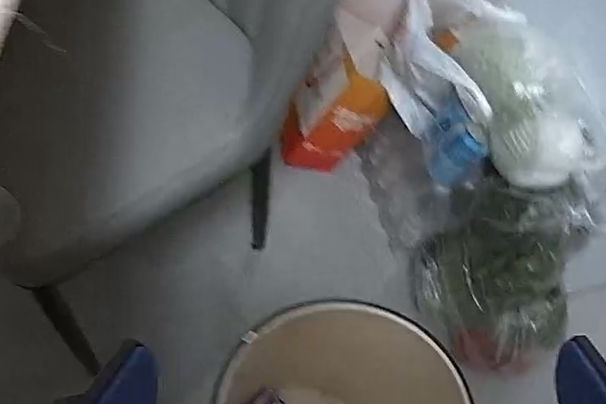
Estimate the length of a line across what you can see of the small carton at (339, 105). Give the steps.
Physical span: about 31.6 cm
Edge pixels: (308, 167), (380, 28)
Span in the image = sqrt((380 - 308)^2 + (167 - 28)^2) = 157 px
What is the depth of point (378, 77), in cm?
91.3
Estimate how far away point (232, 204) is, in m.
1.004
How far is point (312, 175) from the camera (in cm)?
110.0
